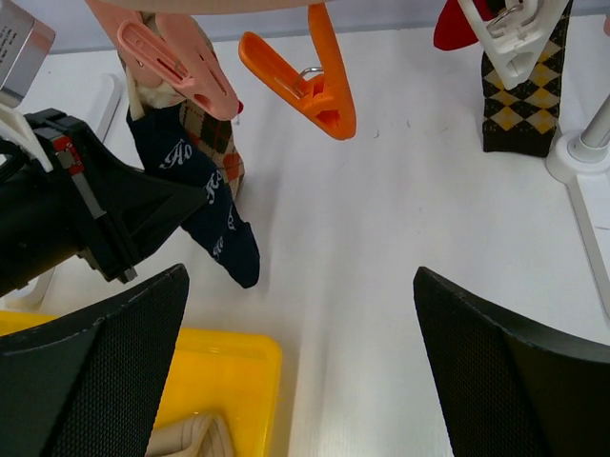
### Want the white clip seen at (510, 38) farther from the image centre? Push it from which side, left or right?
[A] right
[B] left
[B] left

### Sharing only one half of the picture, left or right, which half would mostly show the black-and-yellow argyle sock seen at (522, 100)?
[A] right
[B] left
[A] right

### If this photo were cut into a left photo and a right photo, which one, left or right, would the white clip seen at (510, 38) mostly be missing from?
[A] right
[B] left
[B] left

